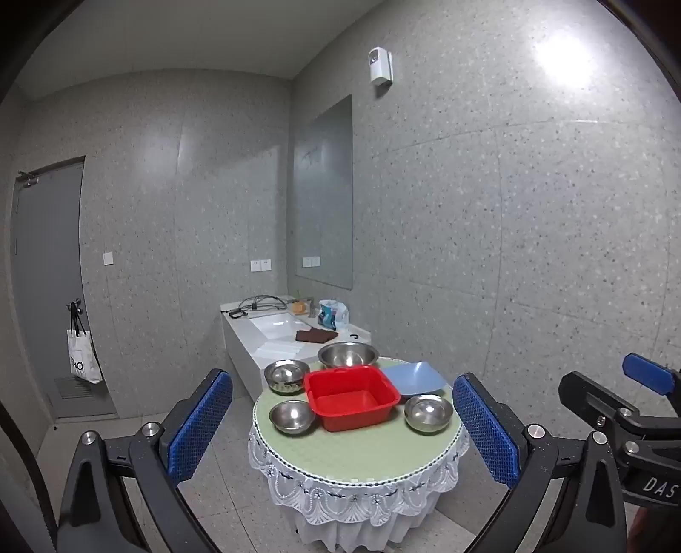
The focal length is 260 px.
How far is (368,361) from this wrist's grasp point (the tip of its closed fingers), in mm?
767

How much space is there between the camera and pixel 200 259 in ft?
5.871

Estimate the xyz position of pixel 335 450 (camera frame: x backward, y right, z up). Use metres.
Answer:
(-0.516, -0.018, -0.352)

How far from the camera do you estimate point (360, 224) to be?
1331 mm

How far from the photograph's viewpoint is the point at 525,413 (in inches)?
26.64

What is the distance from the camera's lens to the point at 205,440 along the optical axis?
0.082 metres

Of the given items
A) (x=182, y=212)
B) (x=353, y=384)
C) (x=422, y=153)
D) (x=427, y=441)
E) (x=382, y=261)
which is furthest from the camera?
(x=182, y=212)

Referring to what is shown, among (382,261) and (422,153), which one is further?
(382,261)

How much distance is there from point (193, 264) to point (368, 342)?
142.0 cm

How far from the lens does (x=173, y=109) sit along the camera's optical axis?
1369 mm

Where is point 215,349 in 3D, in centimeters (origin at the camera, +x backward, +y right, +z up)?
(-195.1, -105.8, -45.5)

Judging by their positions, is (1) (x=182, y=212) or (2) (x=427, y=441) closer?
(2) (x=427, y=441)

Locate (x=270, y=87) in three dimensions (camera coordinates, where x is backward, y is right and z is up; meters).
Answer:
(-1.768, -0.658, 1.879)

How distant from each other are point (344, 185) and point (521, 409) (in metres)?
1.377

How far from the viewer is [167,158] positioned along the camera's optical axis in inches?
57.79

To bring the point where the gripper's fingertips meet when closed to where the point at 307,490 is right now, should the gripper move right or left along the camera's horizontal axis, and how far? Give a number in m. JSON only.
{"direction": "left", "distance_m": 0.074}

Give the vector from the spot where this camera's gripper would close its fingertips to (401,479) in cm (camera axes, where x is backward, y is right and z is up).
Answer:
(-29.9, 11.9, -34.4)

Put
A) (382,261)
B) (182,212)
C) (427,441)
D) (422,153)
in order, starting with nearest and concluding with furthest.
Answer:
(427,441)
(422,153)
(382,261)
(182,212)

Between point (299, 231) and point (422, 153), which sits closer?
point (422, 153)

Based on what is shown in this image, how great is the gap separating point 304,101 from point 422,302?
1.818 metres

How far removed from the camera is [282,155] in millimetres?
1997

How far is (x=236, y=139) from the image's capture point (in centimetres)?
174.6

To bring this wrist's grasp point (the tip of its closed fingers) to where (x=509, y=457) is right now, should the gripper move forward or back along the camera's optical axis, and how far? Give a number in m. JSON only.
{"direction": "back", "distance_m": 0.070}

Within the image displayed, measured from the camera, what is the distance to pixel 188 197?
1643 mm

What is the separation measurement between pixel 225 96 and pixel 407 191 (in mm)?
1857

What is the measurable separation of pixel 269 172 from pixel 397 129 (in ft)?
4.333

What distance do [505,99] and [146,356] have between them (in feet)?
8.602
